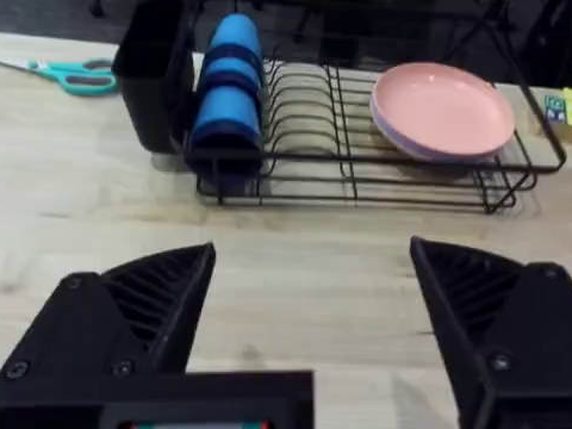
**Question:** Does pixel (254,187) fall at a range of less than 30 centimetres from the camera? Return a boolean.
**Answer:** false

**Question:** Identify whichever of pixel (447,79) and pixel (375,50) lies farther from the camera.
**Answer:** pixel (375,50)

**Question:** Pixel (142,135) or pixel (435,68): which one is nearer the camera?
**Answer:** pixel (142,135)

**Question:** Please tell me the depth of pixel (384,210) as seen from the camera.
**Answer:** 49.4 centimetres

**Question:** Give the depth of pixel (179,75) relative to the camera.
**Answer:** 44.9 centimetres

